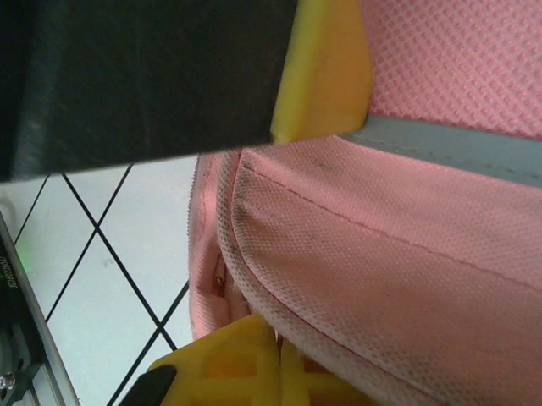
1. From the camera, how far is the point at (134, 78)?
0.042 m
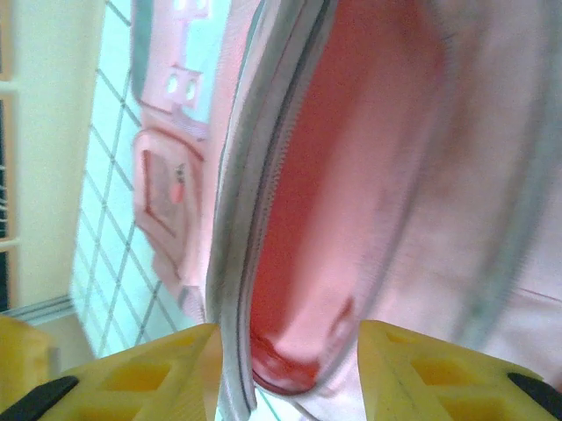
2. From the camera, how far is the point at (166, 110)?
0.282 m
